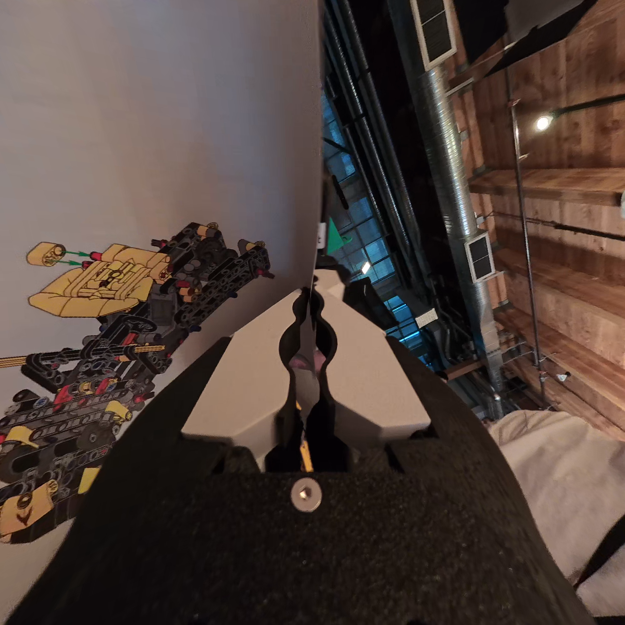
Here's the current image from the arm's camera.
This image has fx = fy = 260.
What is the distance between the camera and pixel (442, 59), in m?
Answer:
2.601 m or so.
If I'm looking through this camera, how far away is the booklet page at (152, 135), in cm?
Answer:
That's 9.3 cm.
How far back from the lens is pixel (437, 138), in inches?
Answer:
Somewhere near 121.6 in.
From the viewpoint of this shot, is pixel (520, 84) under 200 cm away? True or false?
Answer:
False.
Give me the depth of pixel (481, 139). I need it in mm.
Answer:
Looks like 3602 mm.
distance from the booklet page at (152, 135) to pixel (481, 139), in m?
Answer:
Somewhere around 4.831 m.
